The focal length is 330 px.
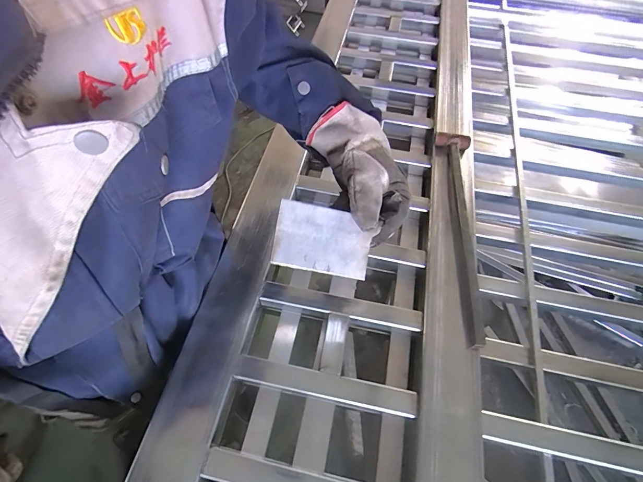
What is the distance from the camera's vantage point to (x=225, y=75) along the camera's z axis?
297mm

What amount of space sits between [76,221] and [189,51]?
14.8cm

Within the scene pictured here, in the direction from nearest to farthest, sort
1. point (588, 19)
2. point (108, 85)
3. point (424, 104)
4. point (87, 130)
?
point (87, 130) < point (108, 85) < point (424, 104) < point (588, 19)

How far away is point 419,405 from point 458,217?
0.992 ft

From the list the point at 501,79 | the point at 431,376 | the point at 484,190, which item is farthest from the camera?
the point at 501,79

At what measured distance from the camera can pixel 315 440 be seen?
1.419ft

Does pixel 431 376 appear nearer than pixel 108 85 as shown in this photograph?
No

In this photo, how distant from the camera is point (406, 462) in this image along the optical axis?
0.40 meters

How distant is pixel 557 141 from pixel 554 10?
627 millimetres

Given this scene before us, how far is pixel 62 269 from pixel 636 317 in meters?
0.74

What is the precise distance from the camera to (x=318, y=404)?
45.3 cm

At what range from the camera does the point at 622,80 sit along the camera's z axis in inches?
35.57

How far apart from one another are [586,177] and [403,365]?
0.61 m

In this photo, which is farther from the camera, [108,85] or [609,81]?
[609,81]

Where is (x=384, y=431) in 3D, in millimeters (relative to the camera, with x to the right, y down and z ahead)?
(81, 246, 430)

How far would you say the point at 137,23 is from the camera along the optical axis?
189 mm

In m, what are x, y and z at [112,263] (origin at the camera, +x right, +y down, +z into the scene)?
(-0.153, 0.017, 0.244)

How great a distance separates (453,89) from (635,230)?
468 millimetres

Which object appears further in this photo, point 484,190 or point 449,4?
point 449,4

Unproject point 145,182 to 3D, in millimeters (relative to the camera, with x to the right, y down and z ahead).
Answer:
(-119, -39, 226)

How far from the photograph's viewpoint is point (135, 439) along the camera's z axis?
1.02 meters

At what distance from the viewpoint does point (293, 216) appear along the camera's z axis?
1.170 ft

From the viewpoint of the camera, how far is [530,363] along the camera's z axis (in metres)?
0.50
